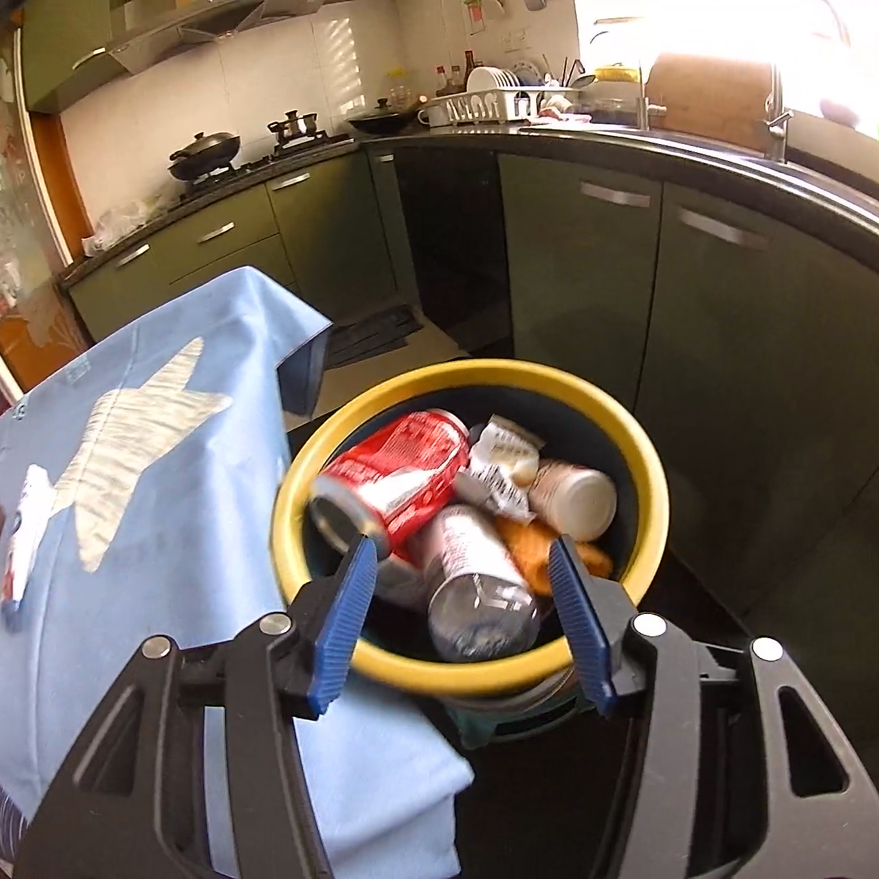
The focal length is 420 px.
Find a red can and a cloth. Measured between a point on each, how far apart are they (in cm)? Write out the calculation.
Red can: at (384, 489), depth ~ 23.2 cm
Cloth: at (159, 441), depth ~ 23.0 cm
Difference in the image plane ~ 16.6 cm
Depth difference = 23.2 - 23.0 = 0.2 cm
Total distance = sqrt(difference in the image plane**2 + depth difference**2) = sqrt(16.6**2 + 0.2**2) = 16.6 cm
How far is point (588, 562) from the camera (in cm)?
23.3
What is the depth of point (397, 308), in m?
1.75
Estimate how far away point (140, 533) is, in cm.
17.6
